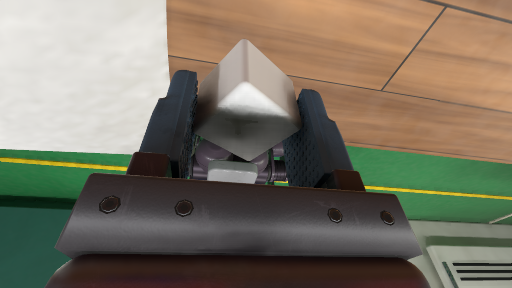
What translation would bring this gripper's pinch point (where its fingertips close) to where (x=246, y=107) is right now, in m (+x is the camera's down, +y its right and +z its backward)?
(0.004, 0.002, 0.029)

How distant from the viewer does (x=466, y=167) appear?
204.4cm

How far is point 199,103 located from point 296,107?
5.0 cm

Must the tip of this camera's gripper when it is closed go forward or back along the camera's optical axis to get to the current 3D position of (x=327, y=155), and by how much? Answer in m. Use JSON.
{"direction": "back", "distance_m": 0.036}

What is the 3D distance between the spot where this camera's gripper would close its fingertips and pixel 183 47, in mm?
201

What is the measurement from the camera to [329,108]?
37.2 cm

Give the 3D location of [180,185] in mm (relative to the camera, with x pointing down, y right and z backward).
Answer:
(12, -21, -65)

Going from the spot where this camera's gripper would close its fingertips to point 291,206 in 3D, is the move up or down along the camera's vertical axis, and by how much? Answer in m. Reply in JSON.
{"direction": "down", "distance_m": 0.038}

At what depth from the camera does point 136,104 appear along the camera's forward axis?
1.088ft

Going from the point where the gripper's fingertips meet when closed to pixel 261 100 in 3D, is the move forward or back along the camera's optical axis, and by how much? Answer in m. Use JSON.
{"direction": "back", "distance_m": 0.031}

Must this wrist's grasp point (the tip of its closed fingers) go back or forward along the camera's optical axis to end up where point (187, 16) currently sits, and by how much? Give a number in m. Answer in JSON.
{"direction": "forward", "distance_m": 0.127}

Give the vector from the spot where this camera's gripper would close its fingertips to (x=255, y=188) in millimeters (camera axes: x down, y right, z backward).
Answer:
(33, 6, 61)

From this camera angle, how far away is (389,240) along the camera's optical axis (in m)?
0.067

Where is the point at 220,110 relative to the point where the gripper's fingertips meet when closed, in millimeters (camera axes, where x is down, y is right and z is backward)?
(6, -10, 28)

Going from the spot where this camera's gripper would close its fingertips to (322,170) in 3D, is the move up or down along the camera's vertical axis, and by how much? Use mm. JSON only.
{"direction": "down", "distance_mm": 30}

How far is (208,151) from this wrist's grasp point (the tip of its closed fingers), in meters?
0.762

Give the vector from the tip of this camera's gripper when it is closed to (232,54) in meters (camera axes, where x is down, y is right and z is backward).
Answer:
(-0.024, -0.006, 0.015)

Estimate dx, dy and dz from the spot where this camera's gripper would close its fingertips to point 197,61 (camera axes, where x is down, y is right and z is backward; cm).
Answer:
(-8.6, -6.9, -17.0)

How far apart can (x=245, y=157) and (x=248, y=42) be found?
0.195ft

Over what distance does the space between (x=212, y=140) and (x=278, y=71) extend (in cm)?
5.1
